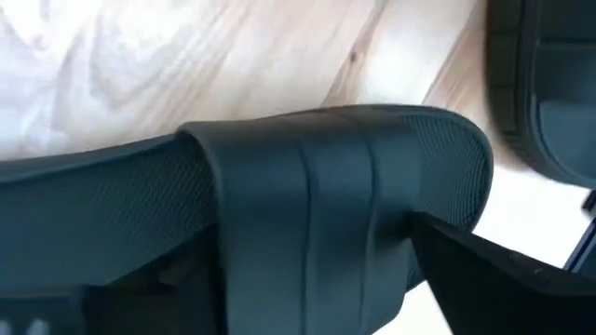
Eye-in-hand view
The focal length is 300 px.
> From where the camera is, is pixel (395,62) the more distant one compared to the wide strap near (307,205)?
Yes
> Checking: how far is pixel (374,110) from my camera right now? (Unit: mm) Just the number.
127
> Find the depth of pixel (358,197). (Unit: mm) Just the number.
97
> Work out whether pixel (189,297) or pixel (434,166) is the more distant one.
pixel (434,166)
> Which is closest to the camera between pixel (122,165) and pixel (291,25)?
pixel (122,165)
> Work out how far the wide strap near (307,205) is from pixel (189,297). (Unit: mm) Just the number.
41
